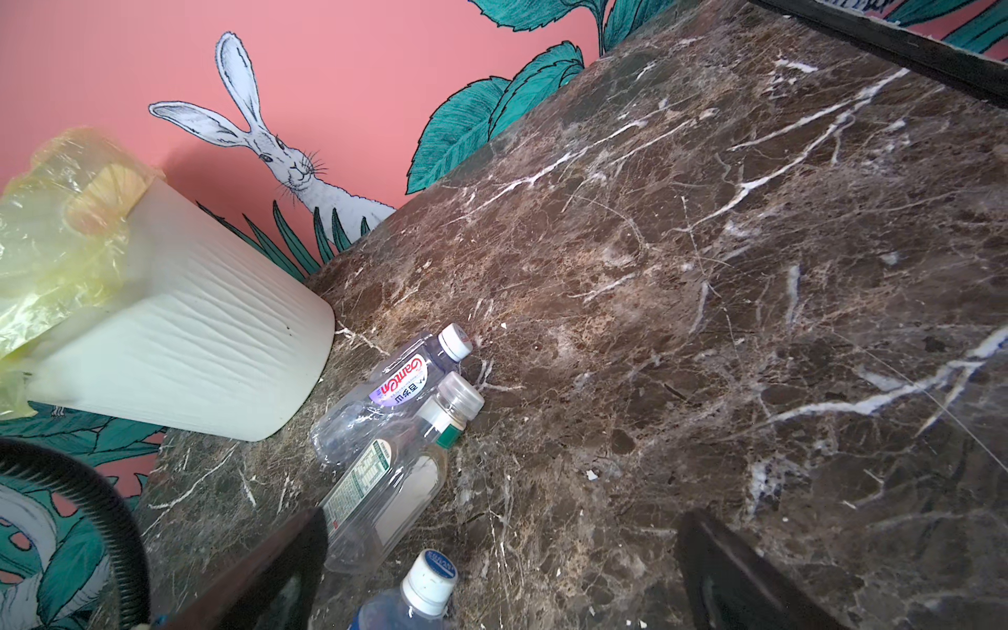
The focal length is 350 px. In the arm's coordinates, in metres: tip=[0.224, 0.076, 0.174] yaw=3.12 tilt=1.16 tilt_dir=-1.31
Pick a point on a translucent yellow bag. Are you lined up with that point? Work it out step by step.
Translucent yellow bag: pixel (85, 208)
Spot straight below the gripper: (644, 561)
Offset right in the image ≈ -0.342 m
Offset up in the image ≈ 0.239 m
Image right, in the arm's axes = (cos(yaw), sin(yaw)) = (cos(3.12), sin(3.12)) = (-1.000, 0.022)
Image up, in the arm's axes = (-sin(yaw), cos(yaw)) = (-0.022, -1.000)
Move = offset right · image right + offset up · image up = -0.342 · (-1.000, 0.022) + 0.239 · (-0.022, -1.000) = (0.337, -0.247) m
Goal = tip + move = (0.224, 0.076) + (0.337, -0.247) = (0.561, -0.171) m
Distance to move = √(0.337² + (-0.247)²) = 0.418 m
Lined up (within 0.02 m)? 0.418 ≥ 0.02, so no
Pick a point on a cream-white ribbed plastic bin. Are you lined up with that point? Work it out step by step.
Cream-white ribbed plastic bin: pixel (205, 350)
Spot straight below the gripper: (644, 561)
Offset right in the image ≈ -0.384 m
Offset up in the image ≈ 0.187 m
Image right, in the arm's axes = (cos(yaw), sin(yaw)) = (cos(3.12), sin(3.12)) = (-1.000, 0.022)
Image up, in the arm's axes = (-sin(yaw), cos(yaw)) = (-0.022, -1.000)
Move = offset right · image right + offset up · image up = -0.384 · (-1.000, 0.022) + 0.187 · (-0.022, -1.000) = (0.380, -0.195) m
Goal = tip + move = (0.224, 0.076) + (0.380, -0.195) = (0.604, -0.119) m
Distance to move = √(0.380² + (-0.195)²) = 0.427 m
Lined up (within 0.02 m)? 0.427 ≥ 0.02, so no
